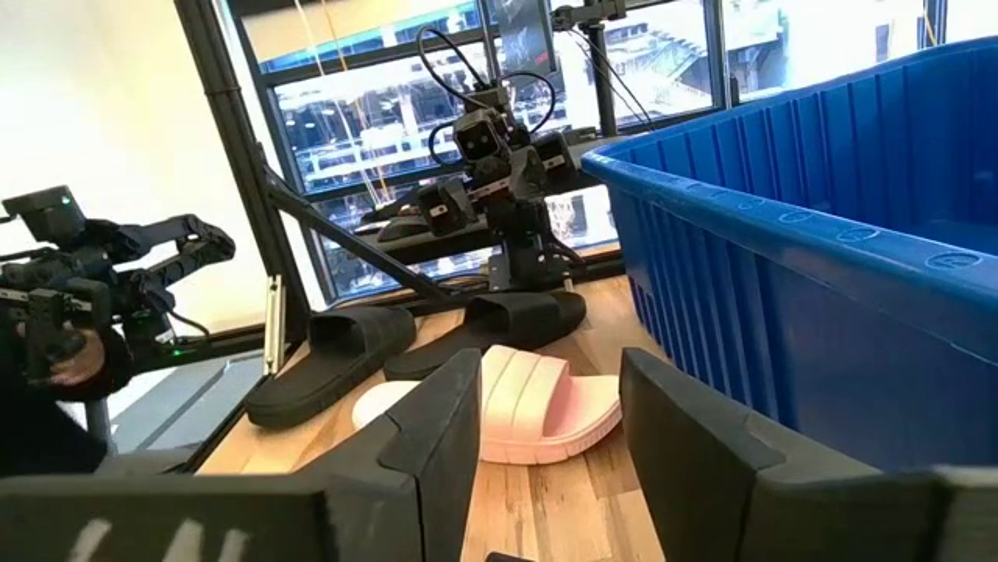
Query: Q: how far are the fingertips from the pink slide seen at (549,408)? Reply in plain English.
Result: approx 30.4 cm
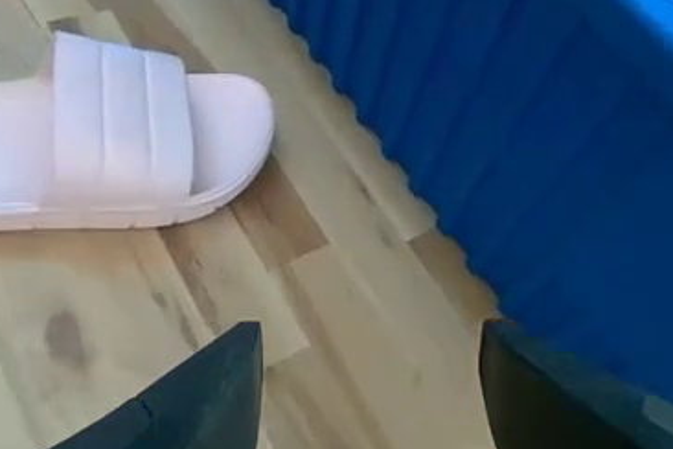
Query: Q: how far are the fingertips from the pink slide seen at (116,142)? Reply in plain English.
Result: approx 23.7 cm
